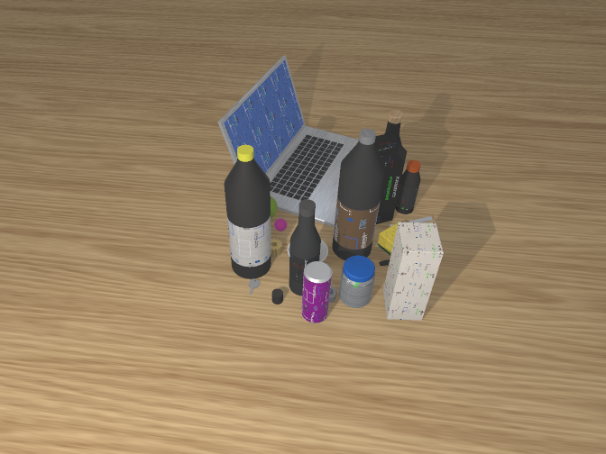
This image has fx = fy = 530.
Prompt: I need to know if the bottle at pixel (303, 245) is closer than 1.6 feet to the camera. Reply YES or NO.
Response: NO.

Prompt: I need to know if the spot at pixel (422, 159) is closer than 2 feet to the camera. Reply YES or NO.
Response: NO.

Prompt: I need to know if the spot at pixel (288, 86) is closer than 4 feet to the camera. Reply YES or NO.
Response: NO.

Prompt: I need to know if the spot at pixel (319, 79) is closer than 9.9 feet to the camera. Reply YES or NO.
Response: YES.

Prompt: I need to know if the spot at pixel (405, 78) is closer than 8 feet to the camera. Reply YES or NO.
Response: YES.

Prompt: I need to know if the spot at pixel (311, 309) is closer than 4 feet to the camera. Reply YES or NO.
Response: YES.

